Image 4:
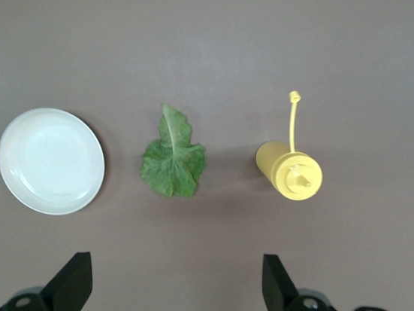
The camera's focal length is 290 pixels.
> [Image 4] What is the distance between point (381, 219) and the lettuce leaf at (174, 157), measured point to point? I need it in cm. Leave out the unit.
41.4
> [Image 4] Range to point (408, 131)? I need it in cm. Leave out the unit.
53.5
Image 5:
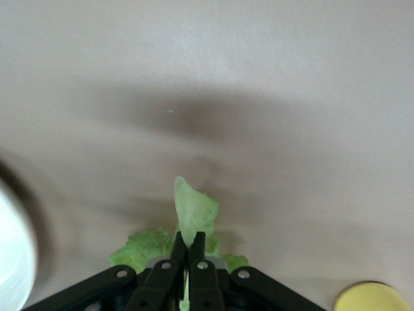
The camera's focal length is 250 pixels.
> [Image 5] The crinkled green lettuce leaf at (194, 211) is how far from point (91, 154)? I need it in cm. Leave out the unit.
10.8
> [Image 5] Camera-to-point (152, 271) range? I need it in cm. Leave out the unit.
11.3
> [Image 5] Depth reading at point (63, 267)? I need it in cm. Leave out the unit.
24.1
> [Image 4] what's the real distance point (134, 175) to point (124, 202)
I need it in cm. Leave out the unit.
6.0
